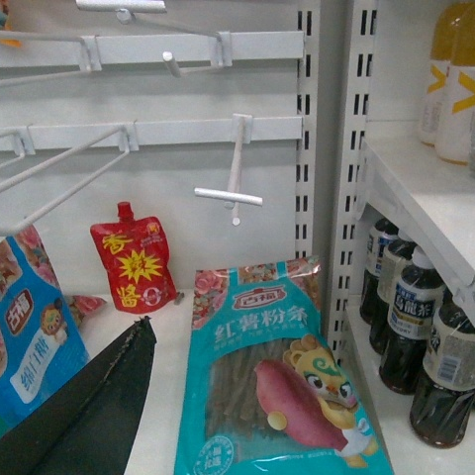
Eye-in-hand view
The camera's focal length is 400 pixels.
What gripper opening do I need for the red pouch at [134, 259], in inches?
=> 4in.
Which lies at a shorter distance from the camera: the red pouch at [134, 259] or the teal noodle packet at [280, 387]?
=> The teal noodle packet.
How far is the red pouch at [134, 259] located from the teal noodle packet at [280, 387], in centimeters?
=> 29cm.
